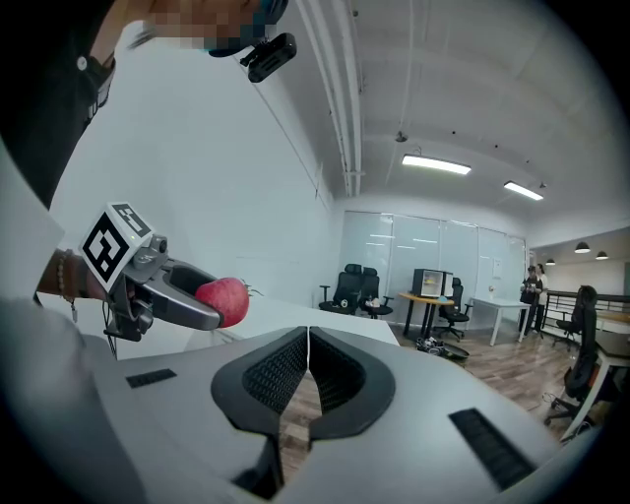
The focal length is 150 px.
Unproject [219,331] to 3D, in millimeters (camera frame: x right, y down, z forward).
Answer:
(-412, 346, 526)

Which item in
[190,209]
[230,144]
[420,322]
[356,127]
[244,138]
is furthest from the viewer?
[420,322]

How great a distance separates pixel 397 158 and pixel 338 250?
2.252 meters

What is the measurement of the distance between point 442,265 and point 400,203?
155.4 centimetres

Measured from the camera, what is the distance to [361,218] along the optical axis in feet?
9.848

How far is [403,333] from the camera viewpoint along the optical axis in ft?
7.324

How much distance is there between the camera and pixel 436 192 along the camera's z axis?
2.602 m

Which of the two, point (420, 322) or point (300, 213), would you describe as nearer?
point (300, 213)

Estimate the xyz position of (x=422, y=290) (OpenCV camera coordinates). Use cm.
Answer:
(173.0, 65.1, 204.7)

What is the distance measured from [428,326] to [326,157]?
322.3 centimetres

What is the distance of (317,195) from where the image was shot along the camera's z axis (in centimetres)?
202.7

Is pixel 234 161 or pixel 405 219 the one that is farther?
pixel 405 219

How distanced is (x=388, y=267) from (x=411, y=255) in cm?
54.6

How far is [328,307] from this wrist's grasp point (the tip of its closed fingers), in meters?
2.215

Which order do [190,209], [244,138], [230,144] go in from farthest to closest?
1. [244,138]
2. [230,144]
3. [190,209]

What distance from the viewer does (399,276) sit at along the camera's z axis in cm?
271.9

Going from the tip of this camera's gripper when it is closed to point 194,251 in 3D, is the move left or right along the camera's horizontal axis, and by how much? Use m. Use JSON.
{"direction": "left", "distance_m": 0.524}

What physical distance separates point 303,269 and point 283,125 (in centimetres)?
153.2

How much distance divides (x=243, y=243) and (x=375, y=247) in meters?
2.628

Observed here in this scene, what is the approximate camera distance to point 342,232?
10.034ft

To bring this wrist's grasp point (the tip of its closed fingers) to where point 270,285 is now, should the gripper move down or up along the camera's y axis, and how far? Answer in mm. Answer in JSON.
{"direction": "down", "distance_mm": 239}

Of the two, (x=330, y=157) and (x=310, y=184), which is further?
(x=330, y=157)

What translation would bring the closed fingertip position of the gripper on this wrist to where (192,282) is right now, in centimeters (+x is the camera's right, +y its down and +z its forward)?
(-18.2, -0.4, 8.2)

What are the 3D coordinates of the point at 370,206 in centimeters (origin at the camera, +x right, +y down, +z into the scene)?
(116.8, -93.5, 296.2)

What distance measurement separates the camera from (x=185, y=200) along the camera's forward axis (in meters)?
0.477

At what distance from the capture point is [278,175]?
3.568ft

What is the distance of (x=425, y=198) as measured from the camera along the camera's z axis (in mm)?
2668
